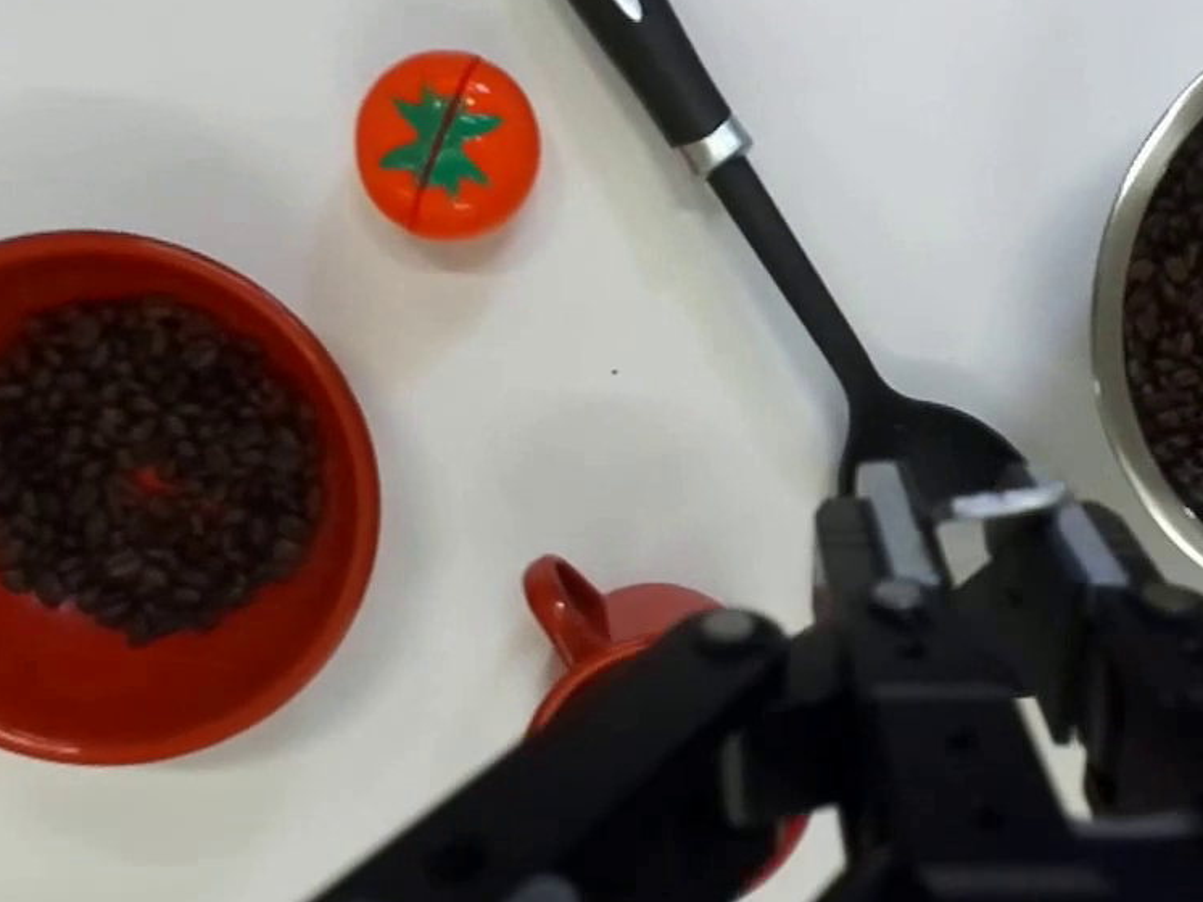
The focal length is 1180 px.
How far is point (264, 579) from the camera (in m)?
0.405
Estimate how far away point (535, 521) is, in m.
0.425
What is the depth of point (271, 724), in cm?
42.5
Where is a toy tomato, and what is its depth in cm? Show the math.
Location: (450, 128)
Edges: (447, 52), (447, 239)
Span in the image = 239 - 52 = 187 px
Physical span ≈ 5.7 cm
Depth = focal length · physical span / span in the image = 1180 · 5.7 / 187 = 36.0 cm
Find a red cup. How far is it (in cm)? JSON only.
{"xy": [635, 606], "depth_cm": 41.3}
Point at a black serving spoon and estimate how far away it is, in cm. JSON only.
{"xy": [957, 458], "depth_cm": 41.3}
